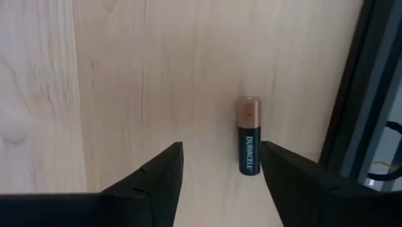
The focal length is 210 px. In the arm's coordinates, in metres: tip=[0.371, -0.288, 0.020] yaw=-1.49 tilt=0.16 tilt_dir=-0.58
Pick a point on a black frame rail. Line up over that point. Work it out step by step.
Black frame rail: pixel (352, 94)
Where the gripper would land: (215, 135)
Gap right in the picture ≈ 0.082 m
Gap up in the picture ≈ 0.026 m
Picture right, in the arm's axes = (cos(yaw), sin(yaw)) = (cos(-1.49), sin(-1.49)) = (0.081, -0.997)
Picture up, in the arm's axes = (-sin(yaw), cos(yaw)) = (0.997, 0.081)
Move = gap right × picture right + gap up × picture up = 0.082 × (0.081, -0.997) + 0.026 × (0.997, 0.081) = (0.033, -0.080) m
Goal = tip + move = (0.371, -0.288) + (0.033, -0.080) = (0.404, -0.368) m
Distance to move = √(0.033² + (-0.080)²) = 0.087 m
Lined up before the move (within 0.02 m)? 0.087 ≥ 0.02, so no
